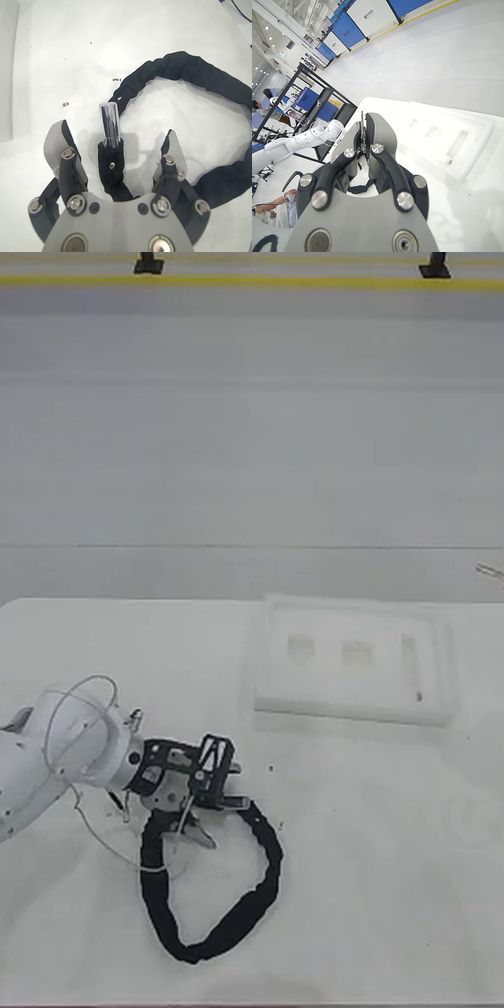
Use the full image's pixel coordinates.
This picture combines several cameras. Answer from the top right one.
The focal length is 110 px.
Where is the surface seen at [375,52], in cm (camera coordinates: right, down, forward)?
(-7.2, -190.6, 285.0)

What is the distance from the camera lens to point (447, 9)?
188.8 centimetres

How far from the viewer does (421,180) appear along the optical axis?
7.4 centimetres

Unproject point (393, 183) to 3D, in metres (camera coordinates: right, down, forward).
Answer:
(0.009, 0.033, 0.066)

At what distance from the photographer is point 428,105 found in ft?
1.649

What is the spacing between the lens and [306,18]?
412.9 cm

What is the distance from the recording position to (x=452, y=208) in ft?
1.127

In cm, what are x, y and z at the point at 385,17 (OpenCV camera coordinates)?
(19.8, -268.4, 259.4)

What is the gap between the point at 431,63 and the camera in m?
1.536

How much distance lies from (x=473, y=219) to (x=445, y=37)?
7.056ft

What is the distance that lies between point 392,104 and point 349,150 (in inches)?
25.04

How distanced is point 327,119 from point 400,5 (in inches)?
113.42

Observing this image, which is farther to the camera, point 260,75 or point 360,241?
point 260,75

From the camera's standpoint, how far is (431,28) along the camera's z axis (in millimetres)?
1901

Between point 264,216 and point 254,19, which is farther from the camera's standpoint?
point 254,19

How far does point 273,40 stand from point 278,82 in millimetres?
2029

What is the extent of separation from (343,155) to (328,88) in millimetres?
1322

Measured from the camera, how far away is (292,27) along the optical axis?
357.9cm

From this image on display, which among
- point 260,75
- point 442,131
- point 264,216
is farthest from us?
point 260,75

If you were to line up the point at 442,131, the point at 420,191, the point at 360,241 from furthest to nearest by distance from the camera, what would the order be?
the point at 442,131
the point at 420,191
the point at 360,241

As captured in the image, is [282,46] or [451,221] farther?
[282,46]

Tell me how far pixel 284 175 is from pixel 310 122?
2846 millimetres

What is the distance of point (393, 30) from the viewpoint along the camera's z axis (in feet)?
9.256
